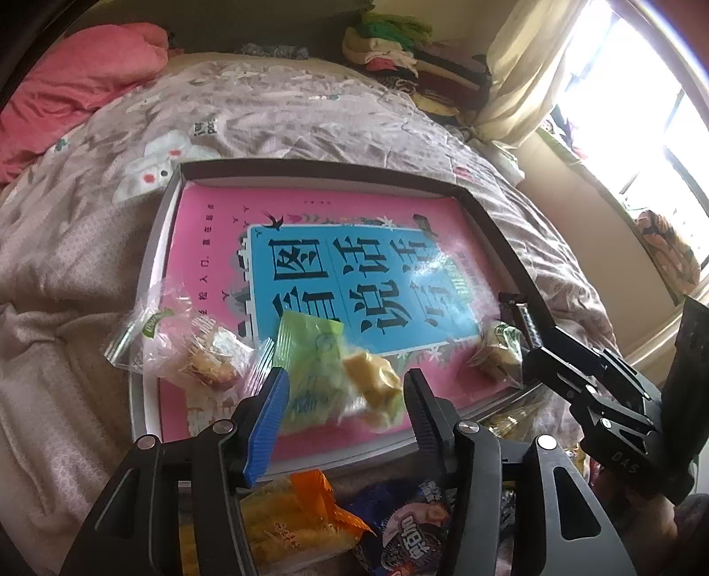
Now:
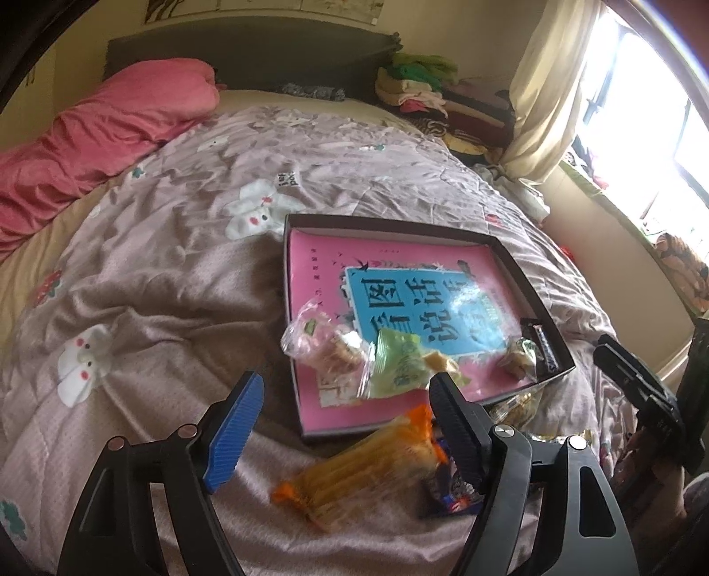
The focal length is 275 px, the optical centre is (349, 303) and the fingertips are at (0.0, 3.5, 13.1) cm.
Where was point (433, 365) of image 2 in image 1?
[356, 377]
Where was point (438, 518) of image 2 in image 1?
out of view
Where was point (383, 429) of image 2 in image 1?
[255, 499]
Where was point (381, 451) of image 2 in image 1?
[250, 534]
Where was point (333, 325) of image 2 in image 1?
[192, 316]
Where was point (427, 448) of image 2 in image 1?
[326, 530]
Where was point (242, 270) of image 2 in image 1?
[111, 243]
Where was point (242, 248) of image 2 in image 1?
[121, 213]
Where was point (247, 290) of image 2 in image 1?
[110, 268]
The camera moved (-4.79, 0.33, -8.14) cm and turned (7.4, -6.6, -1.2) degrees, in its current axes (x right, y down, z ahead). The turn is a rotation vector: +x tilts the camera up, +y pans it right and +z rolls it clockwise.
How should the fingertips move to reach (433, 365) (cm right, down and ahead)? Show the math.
In image 1: (356, 377)
Lens distortion: small
Without the rotation = (356, 377) rotated by (-7.4, 6.6, 1.2) degrees = (387, 418)
Disparity in y = 418 - 365 = 53 px
Pixels from centre = 418 - 303 = 115 px
Depth = (focal length * move down - pixels from centre * move ahead) / disparity = (275 * 0.33 - 115 * (-8.14)) / 53 = (90.75 - (-936.1)) / 53 = 1026.85 / 53 = 19.4 cm
Right of the camera: about 6.3 cm
Down from the camera: about 4.6 cm
Offset = (right, down, depth) - fingertips = (6.3, 4.6, 19.4) - (0.0, 3.5, 13.1) = (6.3, 1.1, 6.3) cm
Between the fingers? no
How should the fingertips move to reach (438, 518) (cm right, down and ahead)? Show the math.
In image 1: out of view, so can't triangulate
Depth by eye: about 14.6 cm
Right of the camera: about 6.5 cm
Down from the camera: about 15.6 cm
Offset = (right, down, depth) - fingertips = (6.5, 15.6, 14.6) - (0.0, 3.5, 13.1) = (6.5, 12.1, 1.5) cm
Between the fingers? no
